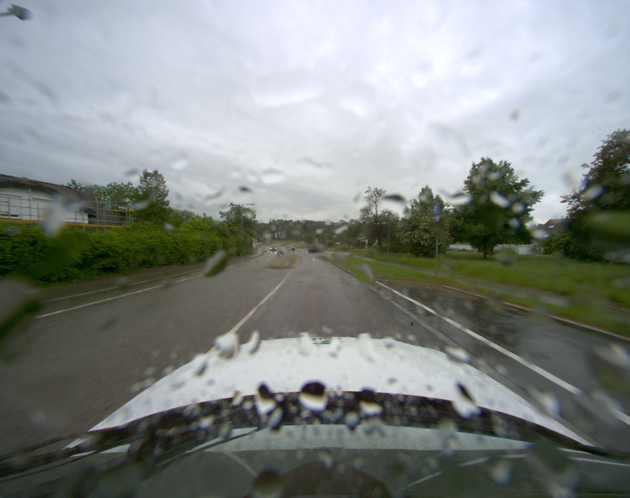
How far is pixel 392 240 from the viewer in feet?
97.6

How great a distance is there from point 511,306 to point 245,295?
770 cm

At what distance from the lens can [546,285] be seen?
27.0 ft

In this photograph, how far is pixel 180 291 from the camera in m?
9.32

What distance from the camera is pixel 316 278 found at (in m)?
12.6

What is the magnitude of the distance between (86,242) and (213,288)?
21.2 feet

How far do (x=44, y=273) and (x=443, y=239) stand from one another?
24595 millimetres

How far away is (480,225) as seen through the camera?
63.7 ft

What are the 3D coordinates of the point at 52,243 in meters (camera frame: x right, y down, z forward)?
(-10.32, -0.15, 9.12)

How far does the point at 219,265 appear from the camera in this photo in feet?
73.5

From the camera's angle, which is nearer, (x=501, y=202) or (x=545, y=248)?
(x=501, y=202)

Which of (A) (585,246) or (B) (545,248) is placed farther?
(B) (545,248)

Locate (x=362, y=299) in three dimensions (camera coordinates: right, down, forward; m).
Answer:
(1.31, 1.56, 7.18)

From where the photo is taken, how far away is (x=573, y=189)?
56.8ft

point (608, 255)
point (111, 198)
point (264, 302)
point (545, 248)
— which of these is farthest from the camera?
point (111, 198)

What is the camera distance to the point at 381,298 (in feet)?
23.6

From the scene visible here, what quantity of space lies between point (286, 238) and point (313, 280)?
9.02m

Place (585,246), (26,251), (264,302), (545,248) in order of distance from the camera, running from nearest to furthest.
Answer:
(264,302)
(26,251)
(585,246)
(545,248)

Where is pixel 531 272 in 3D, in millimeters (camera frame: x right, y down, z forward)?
(8801, 1041, 9780)

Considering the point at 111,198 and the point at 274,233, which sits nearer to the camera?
the point at 274,233

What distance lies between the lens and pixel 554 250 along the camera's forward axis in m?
22.7

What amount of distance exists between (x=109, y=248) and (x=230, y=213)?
50.2 metres

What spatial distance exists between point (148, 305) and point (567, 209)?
25987 mm
